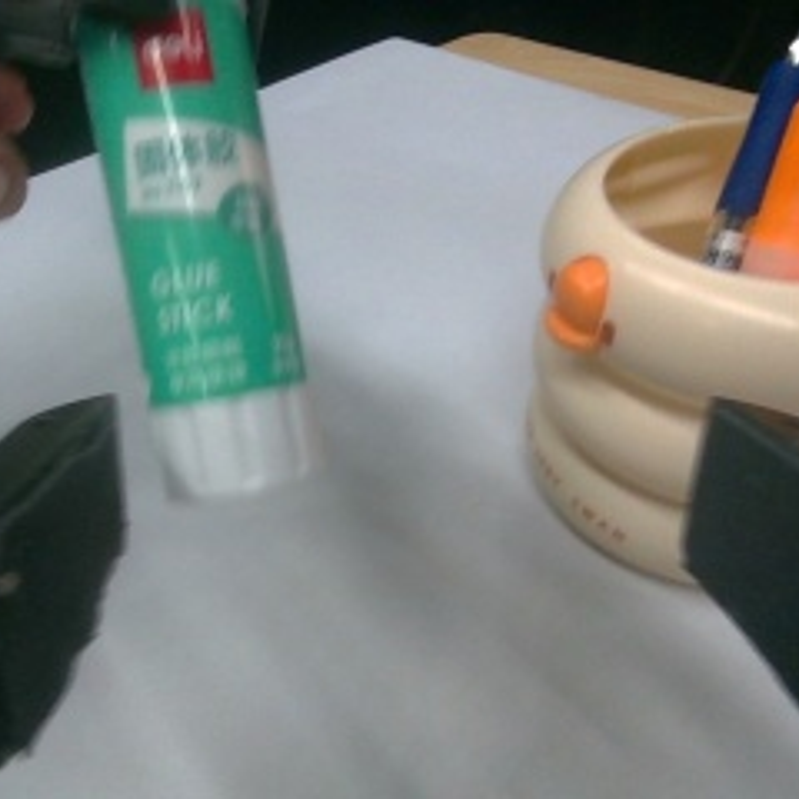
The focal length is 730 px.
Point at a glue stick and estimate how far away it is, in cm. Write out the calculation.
Location: (168, 68)
Edge pixels: (124, 261), (282, 233)
Apparent size = √((282 − 124)² + (261 − 233)²) = 160 px
Physical size ≈ 2.6 cm
Depth = focal length × physical size / apparent size = 730 × 2.6 / 160 = 11.9 cm
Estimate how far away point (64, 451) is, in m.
0.078
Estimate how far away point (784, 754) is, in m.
0.171
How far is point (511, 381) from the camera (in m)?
0.274
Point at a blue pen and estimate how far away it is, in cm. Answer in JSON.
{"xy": [790, 78], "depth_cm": 18.1}
